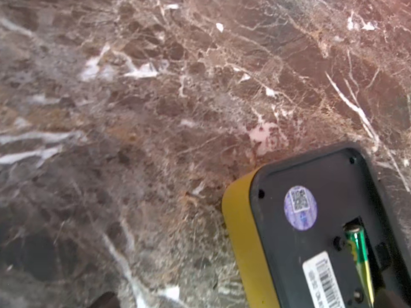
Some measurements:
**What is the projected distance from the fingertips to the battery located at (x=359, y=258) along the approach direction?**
It's 64 mm.

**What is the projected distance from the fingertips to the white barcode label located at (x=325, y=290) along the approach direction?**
It's 45 mm.

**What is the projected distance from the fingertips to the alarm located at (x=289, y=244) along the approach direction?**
It's 54 mm.

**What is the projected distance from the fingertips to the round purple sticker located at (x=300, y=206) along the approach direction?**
It's 70 mm.

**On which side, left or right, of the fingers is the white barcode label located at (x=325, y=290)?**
Confirmed: right.

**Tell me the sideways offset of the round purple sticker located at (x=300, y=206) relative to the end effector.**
32 mm right or so.

